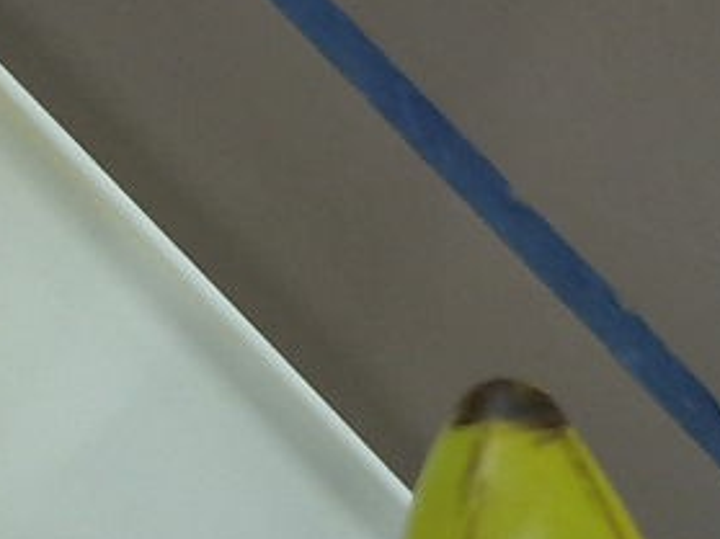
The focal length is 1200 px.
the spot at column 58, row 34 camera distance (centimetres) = 24.6
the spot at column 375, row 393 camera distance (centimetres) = 24.5
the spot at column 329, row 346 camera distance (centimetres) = 24.5
